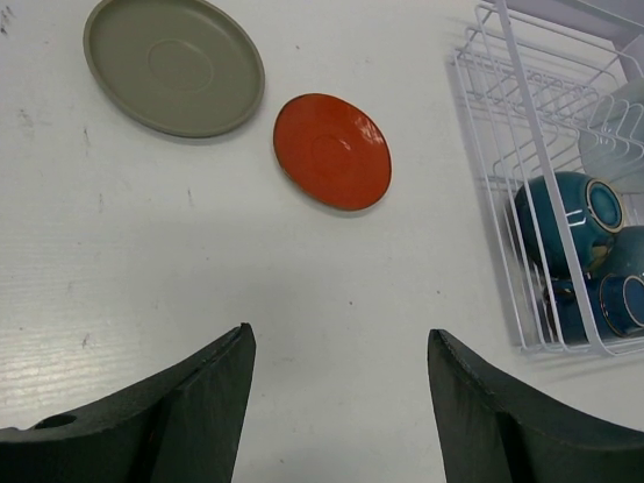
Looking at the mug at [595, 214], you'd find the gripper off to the left in this shot.
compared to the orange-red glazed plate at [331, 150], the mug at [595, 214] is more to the right in this shot.
